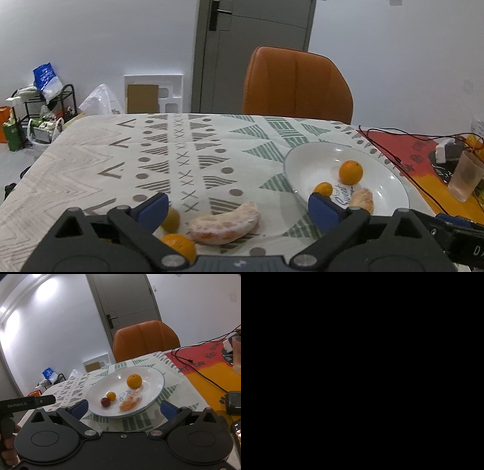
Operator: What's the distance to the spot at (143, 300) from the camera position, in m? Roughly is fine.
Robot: 1.44 m
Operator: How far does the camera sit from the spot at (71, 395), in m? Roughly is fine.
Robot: 0.39 m
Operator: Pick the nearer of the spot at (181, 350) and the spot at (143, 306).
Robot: The spot at (181, 350)
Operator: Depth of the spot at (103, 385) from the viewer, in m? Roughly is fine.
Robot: 0.34 m
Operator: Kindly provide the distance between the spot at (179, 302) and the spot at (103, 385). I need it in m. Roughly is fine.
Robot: 1.15 m
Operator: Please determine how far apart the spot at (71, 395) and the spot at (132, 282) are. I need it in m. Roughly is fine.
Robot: 1.79 m
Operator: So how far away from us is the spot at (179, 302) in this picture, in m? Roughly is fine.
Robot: 0.90 m
